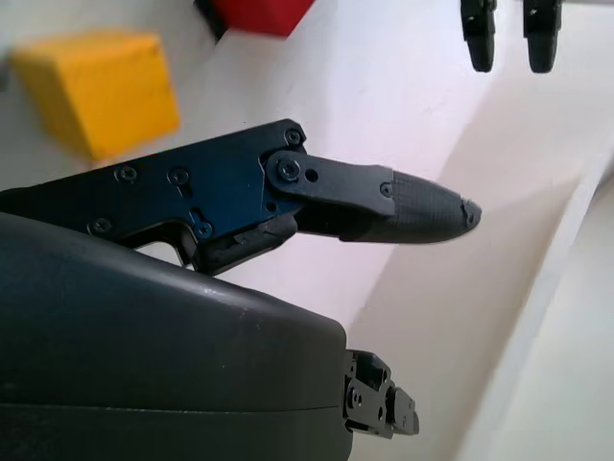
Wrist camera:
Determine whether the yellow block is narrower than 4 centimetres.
no

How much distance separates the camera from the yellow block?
around 16.1 centimetres

